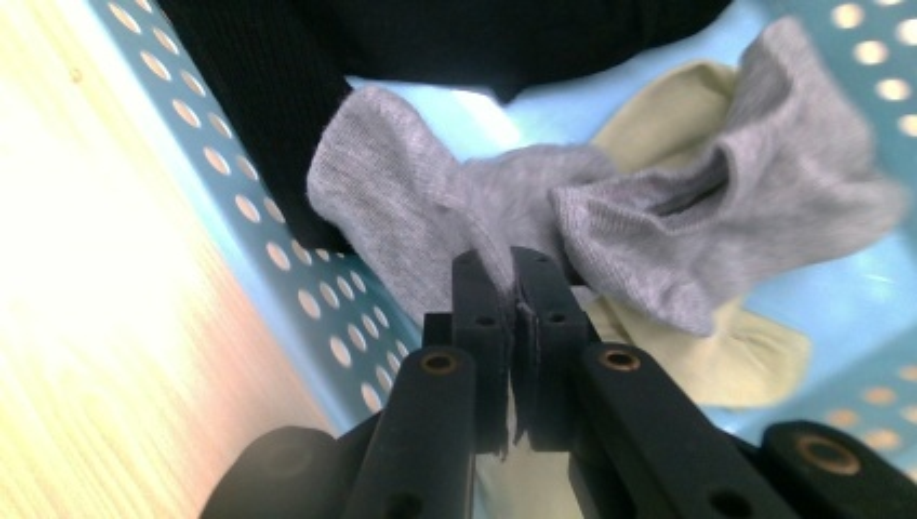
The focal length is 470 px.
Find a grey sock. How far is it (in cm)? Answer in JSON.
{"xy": [373, 165], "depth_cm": 12.7}
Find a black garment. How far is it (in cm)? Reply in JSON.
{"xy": [507, 46], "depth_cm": 17.6}
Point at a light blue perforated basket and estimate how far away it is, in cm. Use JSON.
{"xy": [344, 334], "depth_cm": 13.4}
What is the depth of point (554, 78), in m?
0.177
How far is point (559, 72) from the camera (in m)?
0.175
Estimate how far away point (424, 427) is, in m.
0.057
